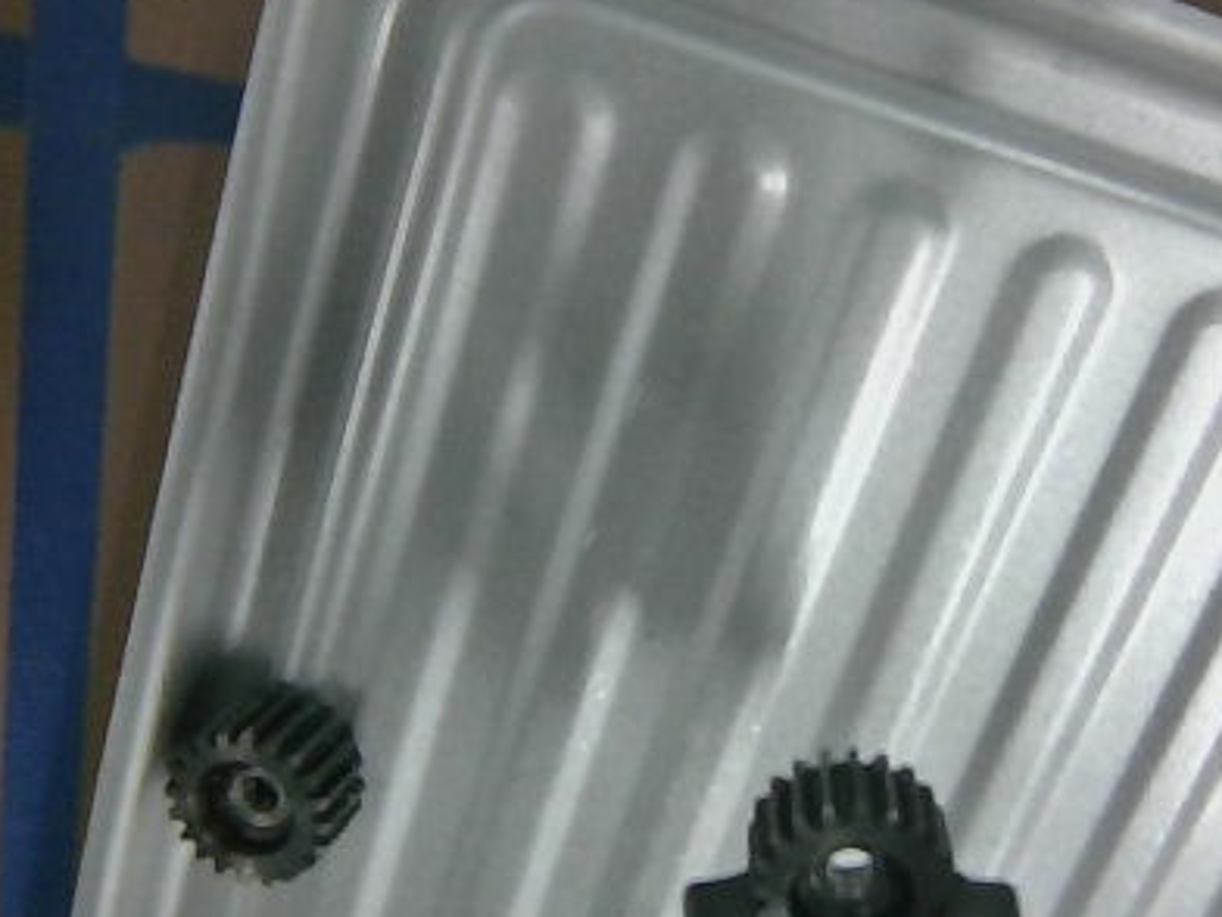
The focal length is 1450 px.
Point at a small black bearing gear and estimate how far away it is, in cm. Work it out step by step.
Location: (849, 840)
Endpoints: (751, 874), (950, 852)
Size in the image = √((950 - 751)² + (874 - 852)²) = 200 px
Real size ≈ 2.1 cm
Distance from the camera = focal length × real size / size in the image = 1450 × 2.1 / 200 = 15.2 cm
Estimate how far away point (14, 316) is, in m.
0.165
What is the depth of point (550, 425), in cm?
17.0
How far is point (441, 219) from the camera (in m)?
0.161
